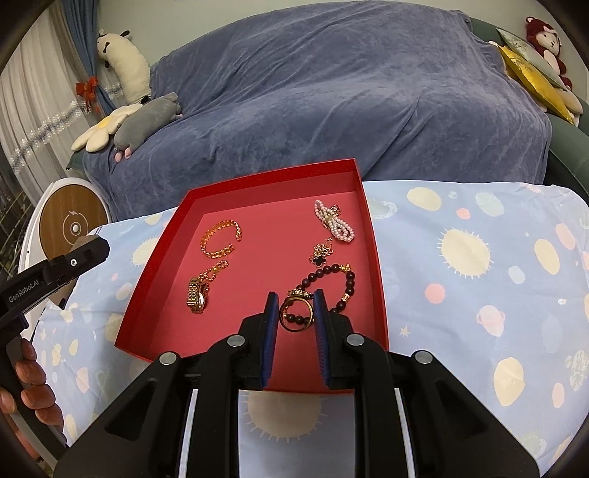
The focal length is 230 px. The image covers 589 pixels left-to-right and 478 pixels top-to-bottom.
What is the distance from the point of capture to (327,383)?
0.07 m

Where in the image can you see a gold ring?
[296,314]

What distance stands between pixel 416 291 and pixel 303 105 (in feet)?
2.14

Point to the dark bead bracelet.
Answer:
[341,285]

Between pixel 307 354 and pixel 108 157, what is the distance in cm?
131.2

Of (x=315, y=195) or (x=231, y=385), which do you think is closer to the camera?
(x=231, y=385)

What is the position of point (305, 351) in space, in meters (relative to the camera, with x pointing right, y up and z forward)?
(0.009, -0.092, 0.169)

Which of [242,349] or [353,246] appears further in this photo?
[353,246]

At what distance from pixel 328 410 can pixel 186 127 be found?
3.358ft

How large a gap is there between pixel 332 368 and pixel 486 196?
1.034 feet

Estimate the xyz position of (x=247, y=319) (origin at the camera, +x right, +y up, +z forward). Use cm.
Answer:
(-2.1, -3.6, 9.7)

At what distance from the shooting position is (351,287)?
0.624ft

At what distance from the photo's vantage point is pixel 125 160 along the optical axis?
836 mm

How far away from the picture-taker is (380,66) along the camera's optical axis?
71.8 centimetres

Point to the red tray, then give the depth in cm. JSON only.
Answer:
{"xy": [164, 239], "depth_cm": 25.0}

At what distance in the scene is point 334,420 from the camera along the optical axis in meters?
0.13

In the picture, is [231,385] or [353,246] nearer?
[231,385]

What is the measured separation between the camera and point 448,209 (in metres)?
0.23

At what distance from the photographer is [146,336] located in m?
0.20

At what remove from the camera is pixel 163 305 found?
9.12 inches

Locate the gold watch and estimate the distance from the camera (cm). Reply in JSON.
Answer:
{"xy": [197, 296], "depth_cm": 21.5}
